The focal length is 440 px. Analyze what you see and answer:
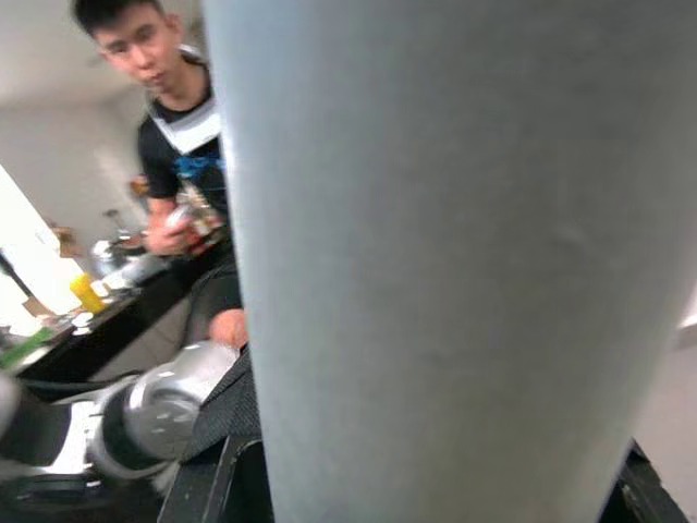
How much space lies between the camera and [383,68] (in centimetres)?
2.9

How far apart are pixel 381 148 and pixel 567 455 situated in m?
0.038

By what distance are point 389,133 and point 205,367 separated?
10.57 inches

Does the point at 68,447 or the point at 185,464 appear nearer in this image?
the point at 185,464

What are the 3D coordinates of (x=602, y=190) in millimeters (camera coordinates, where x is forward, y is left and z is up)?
(32, -18, 5)

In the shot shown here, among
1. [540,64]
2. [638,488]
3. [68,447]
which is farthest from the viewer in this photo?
[68,447]

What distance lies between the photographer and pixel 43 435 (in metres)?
0.280

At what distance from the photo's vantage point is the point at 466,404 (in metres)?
0.039

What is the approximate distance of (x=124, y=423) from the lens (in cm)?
25.9

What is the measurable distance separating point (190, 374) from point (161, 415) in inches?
1.08

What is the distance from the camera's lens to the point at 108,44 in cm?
95.8

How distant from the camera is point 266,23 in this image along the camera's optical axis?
43mm

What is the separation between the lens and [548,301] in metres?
0.034

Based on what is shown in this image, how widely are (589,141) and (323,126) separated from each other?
0.019 meters

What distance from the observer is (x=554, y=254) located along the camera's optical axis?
1.29 inches

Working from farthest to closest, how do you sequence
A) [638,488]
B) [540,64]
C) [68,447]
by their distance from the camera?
1. [68,447]
2. [638,488]
3. [540,64]

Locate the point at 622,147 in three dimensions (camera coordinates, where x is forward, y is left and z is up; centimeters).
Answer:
(3.1, -1.9, 0.7)

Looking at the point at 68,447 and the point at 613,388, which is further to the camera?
the point at 68,447

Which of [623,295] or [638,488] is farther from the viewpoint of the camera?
[638,488]

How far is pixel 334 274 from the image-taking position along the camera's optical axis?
0.116 ft

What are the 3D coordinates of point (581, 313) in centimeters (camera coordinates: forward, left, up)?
(3.5, -1.8, -0.5)
